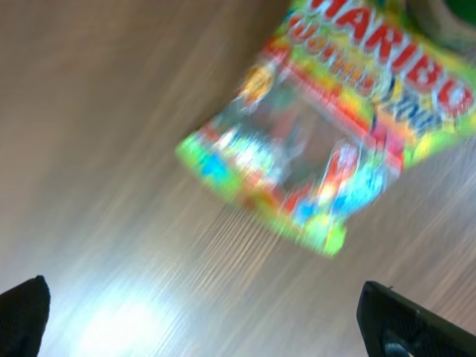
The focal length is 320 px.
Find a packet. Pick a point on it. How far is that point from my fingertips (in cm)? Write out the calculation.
Where the fingertips would meet: pixel (202, 295), depth ≈ 9.5 cm
Packet: pixel (271, 163), depth ≈ 23.3 cm
Forward = object depth - fingertip depth = 23.3 - 9.5 = 13.8 cm
Right of the fingertips ≈ 4.9 cm
Down from the fingertips ≈ -4.5 cm
Total distance = sqrt(forward^2 + right^2 + down^2) = sqrt(13.8^2 + 4.9^2 + (-4.5)^2) = 15.3 cm
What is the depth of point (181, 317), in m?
0.277
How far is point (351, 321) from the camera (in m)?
0.255
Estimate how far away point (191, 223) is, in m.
0.268
